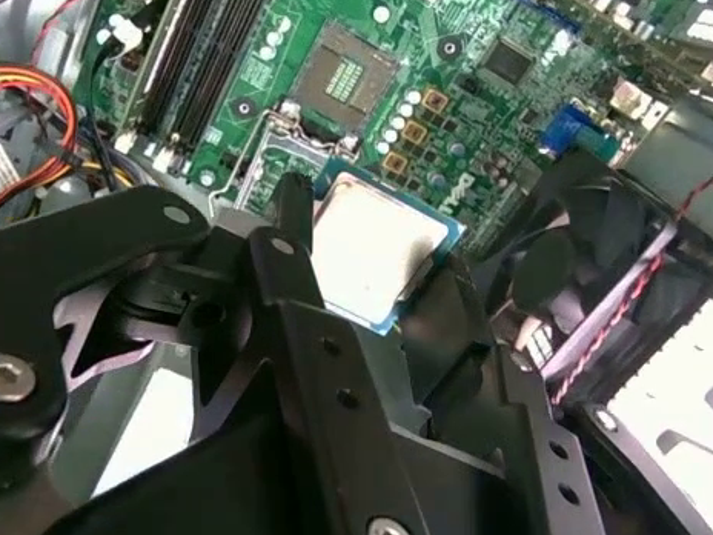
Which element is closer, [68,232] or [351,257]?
[68,232]

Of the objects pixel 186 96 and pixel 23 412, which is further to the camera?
pixel 186 96

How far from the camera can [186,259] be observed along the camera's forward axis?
10.4 cm

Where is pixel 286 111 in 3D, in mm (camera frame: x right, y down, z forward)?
(-36, -79, 311)

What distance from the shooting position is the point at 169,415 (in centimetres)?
22.2

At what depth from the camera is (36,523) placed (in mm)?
60

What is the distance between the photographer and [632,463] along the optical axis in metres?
0.108

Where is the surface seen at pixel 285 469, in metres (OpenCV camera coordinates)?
(-0.009, 0.024, 0.072)

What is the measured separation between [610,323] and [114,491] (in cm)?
17.1

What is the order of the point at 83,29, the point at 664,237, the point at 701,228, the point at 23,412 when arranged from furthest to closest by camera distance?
the point at 83,29, the point at 701,228, the point at 664,237, the point at 23,412

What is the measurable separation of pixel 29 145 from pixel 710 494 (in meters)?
0.534

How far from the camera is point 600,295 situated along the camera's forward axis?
213mm

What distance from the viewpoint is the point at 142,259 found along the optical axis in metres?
0.093

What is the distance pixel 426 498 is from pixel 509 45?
0.268m

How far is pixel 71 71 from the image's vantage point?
1.002ft

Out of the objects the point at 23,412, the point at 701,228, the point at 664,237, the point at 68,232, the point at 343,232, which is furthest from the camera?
the point at 701,228

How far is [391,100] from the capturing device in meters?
0.312

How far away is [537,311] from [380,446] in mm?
184

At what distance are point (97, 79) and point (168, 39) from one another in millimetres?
54

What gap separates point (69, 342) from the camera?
87mm

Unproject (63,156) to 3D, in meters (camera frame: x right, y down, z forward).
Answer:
(-0.137, -0.052, 0.278)

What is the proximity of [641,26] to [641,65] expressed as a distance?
55mm

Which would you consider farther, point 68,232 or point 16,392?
point 68,232
